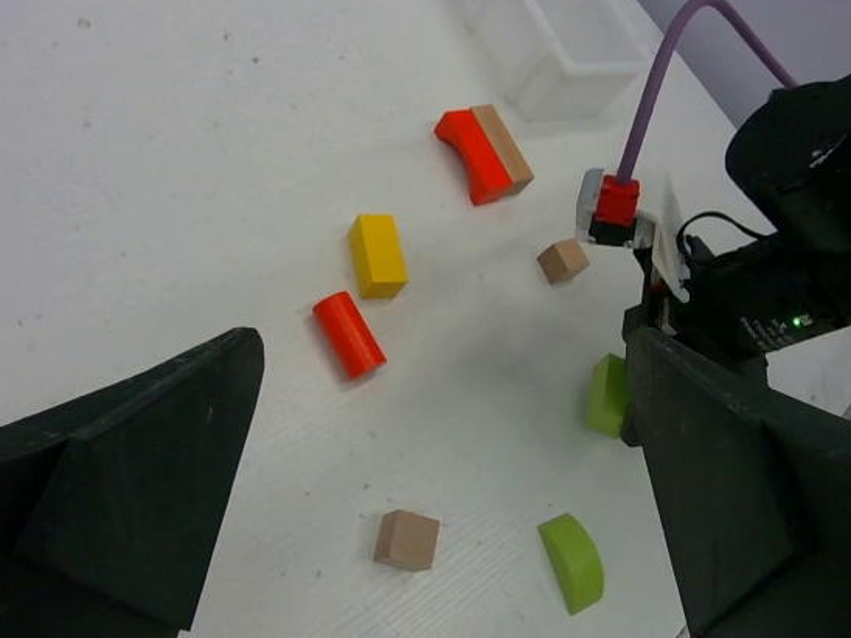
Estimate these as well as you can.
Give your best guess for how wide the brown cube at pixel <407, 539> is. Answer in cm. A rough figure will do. 3 centimetres
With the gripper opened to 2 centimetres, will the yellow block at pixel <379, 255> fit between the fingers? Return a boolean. False
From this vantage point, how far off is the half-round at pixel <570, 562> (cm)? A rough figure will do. Somewhere near 37 centimetres.
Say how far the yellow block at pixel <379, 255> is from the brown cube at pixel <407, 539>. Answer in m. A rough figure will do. About 0.17 metres, straight-line.
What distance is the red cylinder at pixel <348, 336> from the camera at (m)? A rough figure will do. The camera is 0.37 metres from the red cylinder at pixel <348, 336>.
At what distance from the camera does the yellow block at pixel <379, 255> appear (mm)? Somewhere near 400 millimetres.
